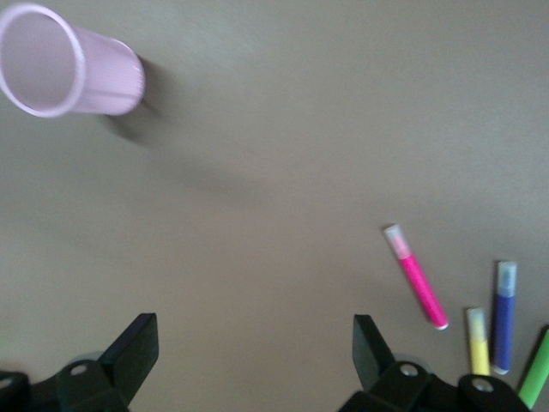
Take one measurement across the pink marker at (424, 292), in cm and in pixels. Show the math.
Physical size ≈ 13.5 cm
Endpoints: (390, 226), (444, 329)
Size in the image = √((444 - 390)² + (329 - 226)²) = 116 px
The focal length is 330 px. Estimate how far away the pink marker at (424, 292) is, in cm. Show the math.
Depth = focal length × physical size / size in the image = 330 × 13.5 / 116 = 38.4 cm
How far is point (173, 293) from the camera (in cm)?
43.4
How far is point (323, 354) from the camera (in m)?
0.417
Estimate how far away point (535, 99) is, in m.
0.310
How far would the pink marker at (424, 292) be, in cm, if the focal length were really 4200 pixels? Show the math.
Depth = focal length × physical size / size in the image = 4200 × 13.5 / 116 = 488.8 cm
